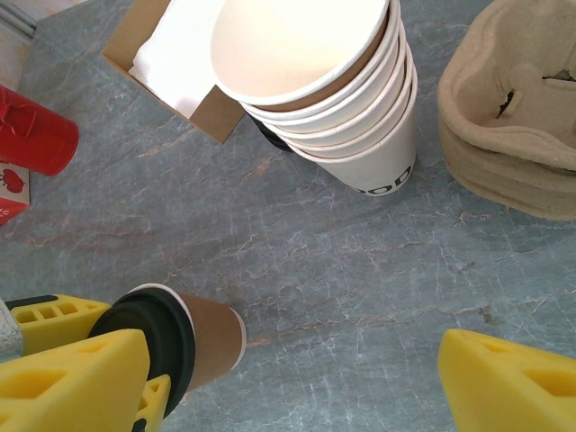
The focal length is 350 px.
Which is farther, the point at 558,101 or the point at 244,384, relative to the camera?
the point at 244,384

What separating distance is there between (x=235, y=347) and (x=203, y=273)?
0.090m

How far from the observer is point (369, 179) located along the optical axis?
0.249 meters

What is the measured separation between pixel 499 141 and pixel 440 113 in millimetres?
36

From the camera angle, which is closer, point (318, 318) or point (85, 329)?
point (85, 329)

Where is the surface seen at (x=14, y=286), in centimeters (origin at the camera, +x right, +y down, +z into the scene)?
(-38.6, 10.3, 48.6)

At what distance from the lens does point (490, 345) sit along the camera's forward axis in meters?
0.081

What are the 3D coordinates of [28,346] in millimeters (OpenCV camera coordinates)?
(-159, 80, 210)

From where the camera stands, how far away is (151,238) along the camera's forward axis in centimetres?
40.0

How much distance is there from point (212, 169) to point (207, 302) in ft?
0.517

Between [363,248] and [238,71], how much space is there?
181 mm

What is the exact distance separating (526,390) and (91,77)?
643 mm

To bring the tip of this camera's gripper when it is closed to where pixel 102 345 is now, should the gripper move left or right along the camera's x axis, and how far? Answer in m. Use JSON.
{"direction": "left", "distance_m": 0.044}

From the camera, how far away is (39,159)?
479 mm

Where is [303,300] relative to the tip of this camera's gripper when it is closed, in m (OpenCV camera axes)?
(0.010, 0.041, 0.213)

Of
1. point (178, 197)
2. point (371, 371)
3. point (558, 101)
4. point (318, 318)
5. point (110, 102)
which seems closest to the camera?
point (558, 101)

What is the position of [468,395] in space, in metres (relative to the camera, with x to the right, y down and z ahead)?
(0.040, 0.042, 0.079)

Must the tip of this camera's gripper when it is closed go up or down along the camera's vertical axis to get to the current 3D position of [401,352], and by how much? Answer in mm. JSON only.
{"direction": "down", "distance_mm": 70}

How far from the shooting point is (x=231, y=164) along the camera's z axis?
379 mm

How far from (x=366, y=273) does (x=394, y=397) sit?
3.67 inches

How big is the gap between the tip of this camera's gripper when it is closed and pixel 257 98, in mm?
102

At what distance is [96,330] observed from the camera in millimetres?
242

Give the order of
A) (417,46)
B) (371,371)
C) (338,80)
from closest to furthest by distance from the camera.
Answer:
(338,80) < (371,371) < (417,46)

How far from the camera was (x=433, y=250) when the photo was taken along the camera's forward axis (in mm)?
273

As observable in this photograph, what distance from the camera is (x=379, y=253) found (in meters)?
0.289

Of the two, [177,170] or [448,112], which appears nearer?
[448,112]

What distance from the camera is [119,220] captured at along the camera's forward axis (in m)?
0.430
